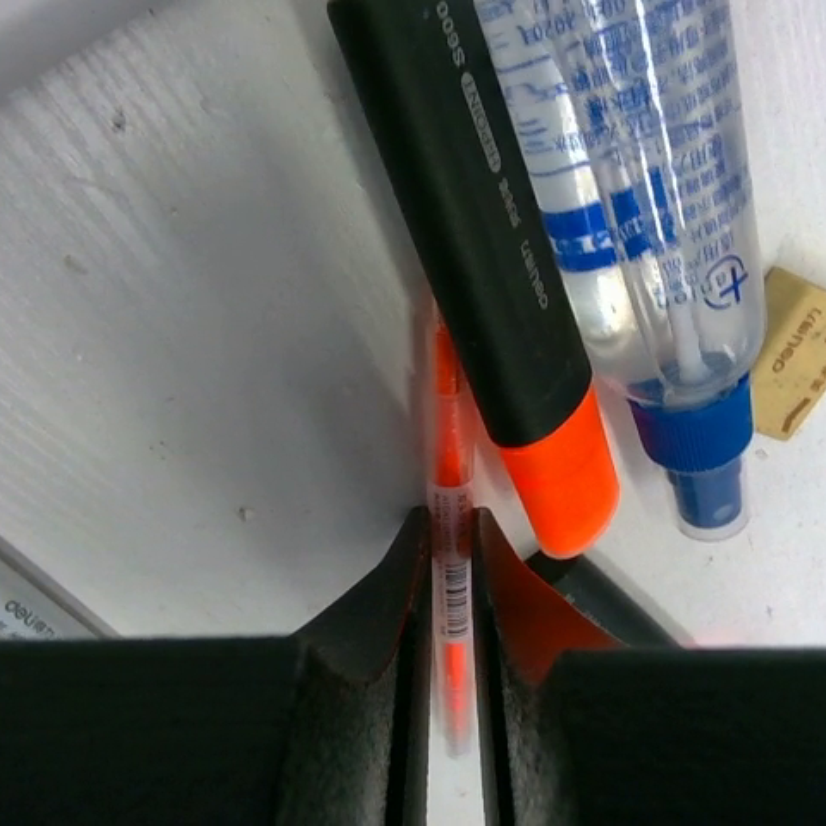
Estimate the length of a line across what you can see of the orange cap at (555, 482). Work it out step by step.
Actual span ~ 1.9 cm
Opposite edges: (520, 498), (609, 459)
Span in the image = sqrt((609 - 520)**2 + (498 - 459)**2) = 97 px
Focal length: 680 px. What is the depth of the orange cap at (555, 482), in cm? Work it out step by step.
Depth = focal length * actual span / span in the image = 680 * 1.9 / 97 = 13.3 cm
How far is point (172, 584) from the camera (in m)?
0.144
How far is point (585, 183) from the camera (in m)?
0.100
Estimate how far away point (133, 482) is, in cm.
12.9
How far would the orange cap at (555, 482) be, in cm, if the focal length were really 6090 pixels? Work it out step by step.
Depth = focal length * actual span / span in the image = 6090 * 1.9 / 97 = 119.3 cm
